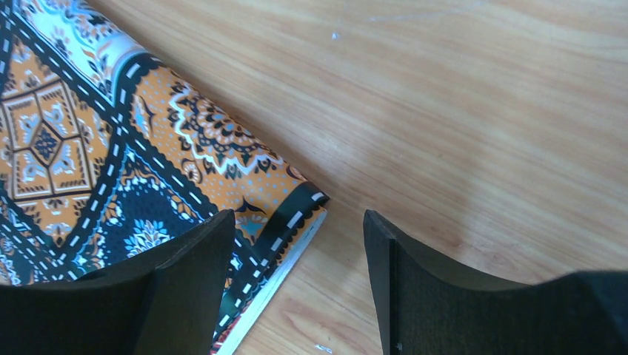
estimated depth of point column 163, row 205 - 7 inches
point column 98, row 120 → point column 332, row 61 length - 6 inches
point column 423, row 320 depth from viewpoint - 3 inches
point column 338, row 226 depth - 6 inches
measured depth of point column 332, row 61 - 6 inches
